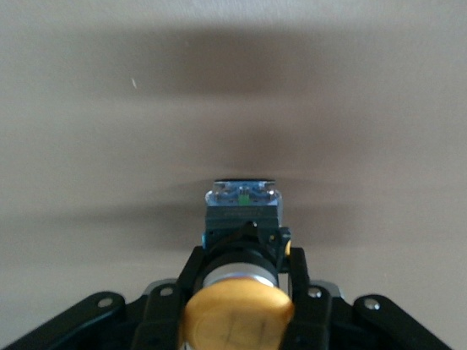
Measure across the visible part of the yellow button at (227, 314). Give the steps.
Actual size ≈ 3.5 cm
Edges: (184, 314), (292, 314)
Size in the image = 292 − 184 = 108 px
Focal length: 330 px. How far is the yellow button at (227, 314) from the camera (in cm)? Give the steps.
Depth = focal length × actual size / size in the image = 330 × 3.5 / 108 = 10.7 cm
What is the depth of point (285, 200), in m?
0.181
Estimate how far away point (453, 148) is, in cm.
17.6
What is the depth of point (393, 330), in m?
0.096
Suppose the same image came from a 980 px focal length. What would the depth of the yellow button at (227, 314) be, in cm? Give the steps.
Depth = focal length × actual size / size in the image = 980 × 3.5 / 108 = 31.8 cm
